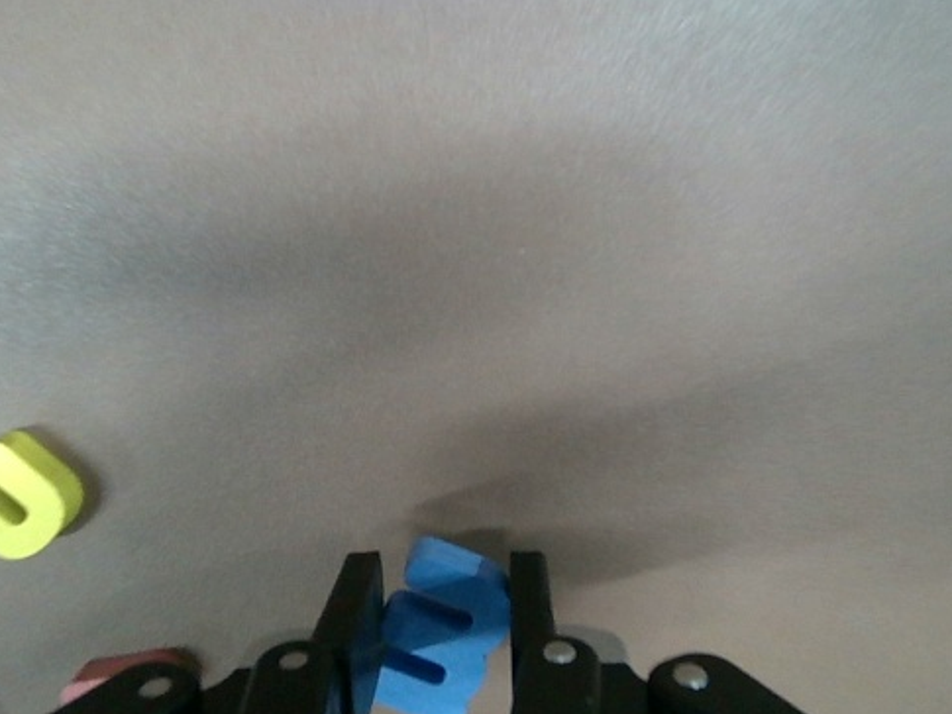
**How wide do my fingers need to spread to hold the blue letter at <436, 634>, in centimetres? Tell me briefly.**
The physical width of the blue letter at <436, 634> comes out to 2.3 centimetres.

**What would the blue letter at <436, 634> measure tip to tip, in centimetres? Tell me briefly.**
The longest side of the blue letter at <436, 634> is approximately 3.6 centimetres.

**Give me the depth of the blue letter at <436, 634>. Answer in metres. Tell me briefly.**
From where the picture was taken, the blue letter at <436, 634> is about 0.150 metres away.

